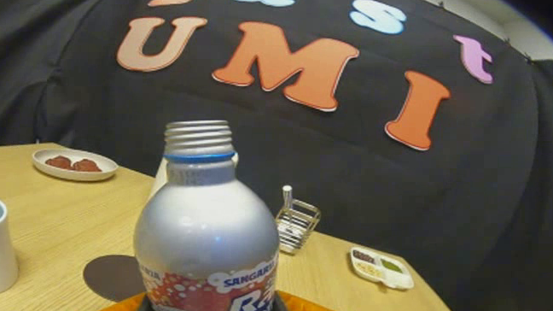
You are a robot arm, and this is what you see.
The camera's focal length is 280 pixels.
Pixel <109, 228>: more than 8 inches from the lens or not?
A: Yes B: No
A

Pixel <182, 132>: more than 5 inches from the lens or not?
A: No B: Yes
A

Pixel <110, 173>: more than 10 inches from the lens or not?
A: Yes B: No
A

Pixel <241, 132>: more than 45 inches from the lens or not?
A: No B: Yes
A

Pixel <220, 220>: more than 6 inches from the lens or not?
A: No B: Yes
A

Pixel <229, 290>: more than 7.6 inches from the lens or not?
A: Yes B: No
B

What's the distance to pixel <135, 204> from the camera position?
A: 9.4 inches B: 30.7 inches C: 17.0 inches D: 55.4 inches
C

